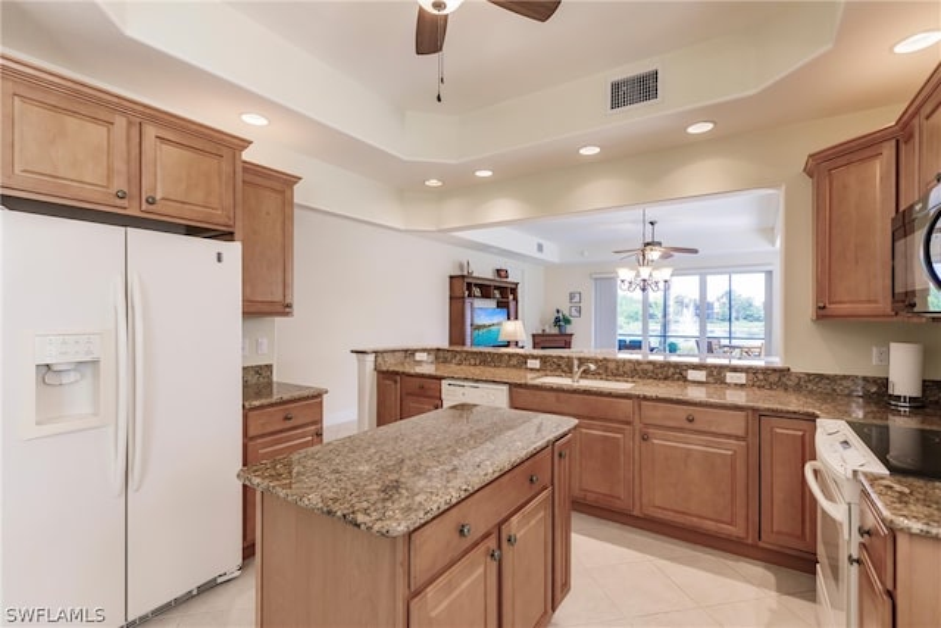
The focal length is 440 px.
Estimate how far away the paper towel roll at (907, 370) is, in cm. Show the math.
Endpoints: (906, 342), (904, 397)
Physical size ≈ 28.6 cm
Apparent size = sqrt((906 - 904)^2 + (397 - 342)^2) = 55 px
Depth = focal length * physical size / apparent size = 440 * 28.6 / 55 = 228.8 cm
